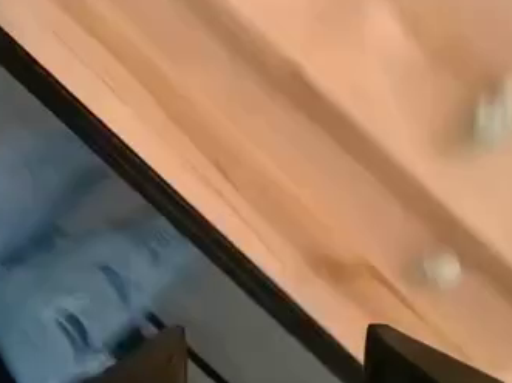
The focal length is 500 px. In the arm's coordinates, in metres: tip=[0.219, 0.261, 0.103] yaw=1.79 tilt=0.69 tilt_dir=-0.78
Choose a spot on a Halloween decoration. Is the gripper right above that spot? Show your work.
Halloween decoration: at (498, 108)
Going straight down, the gripper lands at: (436, 151)
Error right in the image ≈ 0.015 m
Error up in the image ≈ 0.021 m
Image right, in the arm's axes = (cos(yaw), sin(yaw)) = (cos(1.79), sin(1.79)) = (-0.217, 0.976)
Image up, in the arm's axes = (-sin(yaw), cos(yaw)) = (-0.976, -0.217)
Move = error right × image right + error up × image up = 0.015 × (-0.217, 0.976) + 0.021 × (-0.976, -0.217) = (-0.024, 0.010) m
Target = tip + move = (0.219, 0.261) + (-0.024, 0.010) = (0.195, 0.271) m
Distance to move = √((-0.024)² + 0.010²) = 0.026 m
Lined up (within 0.02 m)? 0.026 ≥ 0.02, so no
